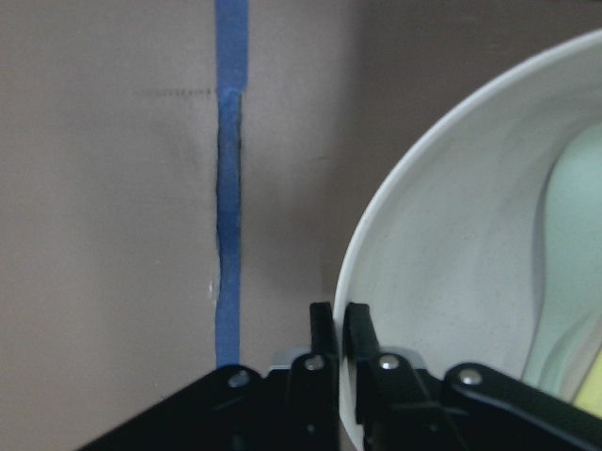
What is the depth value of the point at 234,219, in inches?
6.3 inches.
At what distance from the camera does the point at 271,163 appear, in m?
0.152 metres.
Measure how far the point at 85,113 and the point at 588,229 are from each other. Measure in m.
0.175 metres.
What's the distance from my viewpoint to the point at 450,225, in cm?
15.9 centimetres.
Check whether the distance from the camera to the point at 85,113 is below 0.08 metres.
Nope.
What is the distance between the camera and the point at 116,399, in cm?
19.8 centimetres.
